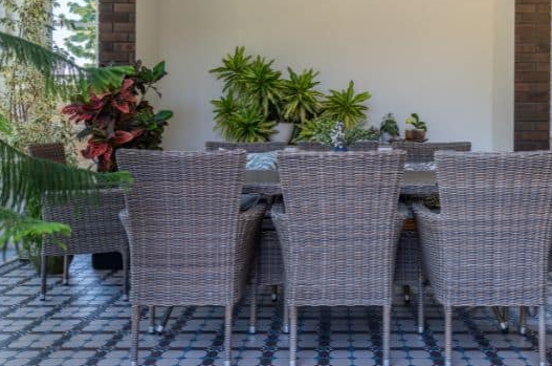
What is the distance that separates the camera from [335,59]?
6281 millimetres

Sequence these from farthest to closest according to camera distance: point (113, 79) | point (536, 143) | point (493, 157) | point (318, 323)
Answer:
point (536, 143), point (318, 323), point (493, 157), point (113, 79)

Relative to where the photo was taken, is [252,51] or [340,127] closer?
[340,127]

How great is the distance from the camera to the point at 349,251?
9.44 ft

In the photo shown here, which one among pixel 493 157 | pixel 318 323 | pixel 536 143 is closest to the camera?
pixel 493 157

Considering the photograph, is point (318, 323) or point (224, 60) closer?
point (318, 323)

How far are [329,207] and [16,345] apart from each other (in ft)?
5.55

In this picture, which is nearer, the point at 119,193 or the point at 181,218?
the point at 181,218

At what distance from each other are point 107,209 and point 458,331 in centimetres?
208

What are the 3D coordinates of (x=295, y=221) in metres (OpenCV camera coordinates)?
(0.09, 0.16, 2.87)

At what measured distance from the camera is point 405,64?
246 inches

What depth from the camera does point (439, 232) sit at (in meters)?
2.83

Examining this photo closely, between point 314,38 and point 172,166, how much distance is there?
12.6 ft

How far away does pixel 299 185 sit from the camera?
2.80 m

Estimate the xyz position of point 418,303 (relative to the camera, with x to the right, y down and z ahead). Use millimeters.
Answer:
(757, 636, 3518)

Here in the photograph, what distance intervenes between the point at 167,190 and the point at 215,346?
0.90m

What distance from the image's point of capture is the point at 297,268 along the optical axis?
293cm

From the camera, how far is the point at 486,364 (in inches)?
116

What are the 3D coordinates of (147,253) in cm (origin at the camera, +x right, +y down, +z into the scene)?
(-54, 29, 293)

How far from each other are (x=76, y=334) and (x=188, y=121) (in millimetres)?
3205

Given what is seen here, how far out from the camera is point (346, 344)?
10.7 ft

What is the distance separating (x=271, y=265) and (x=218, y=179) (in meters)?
0.73

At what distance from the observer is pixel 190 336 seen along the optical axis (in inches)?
136
